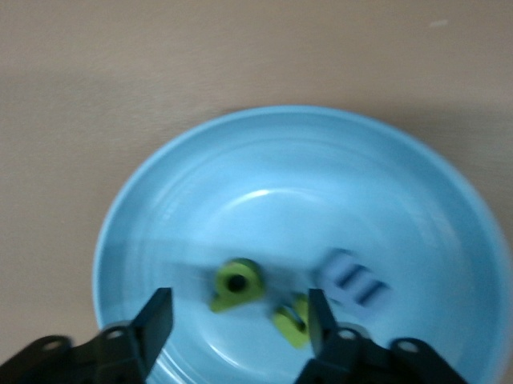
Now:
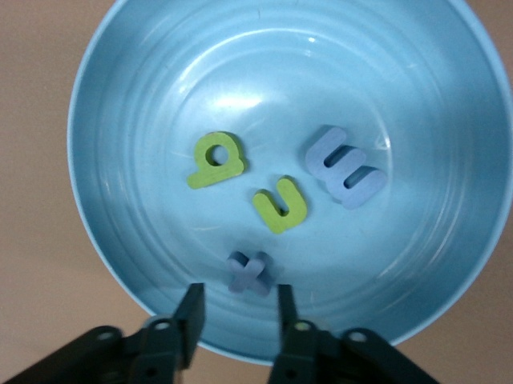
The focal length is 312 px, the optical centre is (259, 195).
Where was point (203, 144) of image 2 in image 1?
[224, 274]
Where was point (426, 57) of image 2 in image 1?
[419, 198]
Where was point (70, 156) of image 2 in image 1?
[99, 298]
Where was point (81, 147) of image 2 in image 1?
[108, 288]
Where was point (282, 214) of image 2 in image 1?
[301, 330]
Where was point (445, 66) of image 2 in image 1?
[436, 207]
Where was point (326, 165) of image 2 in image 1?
[339, 287]
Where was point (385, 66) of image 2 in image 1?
[384, 202]
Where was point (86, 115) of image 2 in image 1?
[114, 259]
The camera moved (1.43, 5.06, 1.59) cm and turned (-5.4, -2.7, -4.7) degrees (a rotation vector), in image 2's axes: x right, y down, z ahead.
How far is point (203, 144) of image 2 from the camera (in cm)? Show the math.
Match in image 1: (224, 274)
Lens distortion: small
With the camera's turn undone = (224, 274) rotated by (5.4, 2.7, 4.7) degrees = (234, 241)
Parallax in y = 241 - 144 = 97 px
Pixels from centre = 241 - 195 = 46 px
Depth = (focal length * move down - pixels from centre * move ahead) / parallax = (312 * 5.06 - 46 * 1.59) / 97 = (1578.72 - 73.14) / 97 = 1505.58 / 97 = 15.5 cm
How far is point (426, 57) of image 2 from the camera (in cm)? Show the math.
Match in image 1: (419, 198)
Lens distortion: small
With the camera's turn undone = (419, 198) rotated by (5.4, 2.7, 4.7) degrees = (439, 182)
Parallax in y = 182 - 57 = 125 px
Pixels from centre = 182 - 195 = -13 px
Depth = (focal length * move down - pixels from centre * move ahead) / parallax = (312 * 5.06 - (-13) * 1.59) / 125 = (1578.72 - (-20.67)) / 125 = 1599.39 / 125 = 12.8 cm
